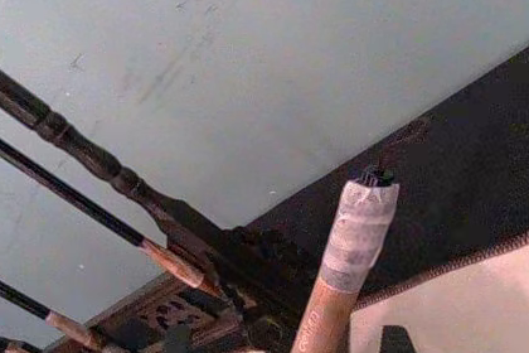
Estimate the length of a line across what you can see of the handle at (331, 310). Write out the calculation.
Real span ≈ 1.3 cm
Endpoints: (307, 302), (350, 316)
Span in pixels = √((350 − 307)² + (316 − 302)²) = 45 px
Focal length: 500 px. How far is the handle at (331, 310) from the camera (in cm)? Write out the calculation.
Depth = focal length × real span / span in pixels = 500 × 1.3 / 45 = 14.4 cm
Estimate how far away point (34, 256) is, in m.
0.62
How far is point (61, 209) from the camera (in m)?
0.55
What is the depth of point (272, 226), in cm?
46.3
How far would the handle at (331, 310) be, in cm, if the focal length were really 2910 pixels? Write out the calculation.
Depth = focal length × real span / span in pixels = 2910 × 1.3 / 45 = 84.1 cm
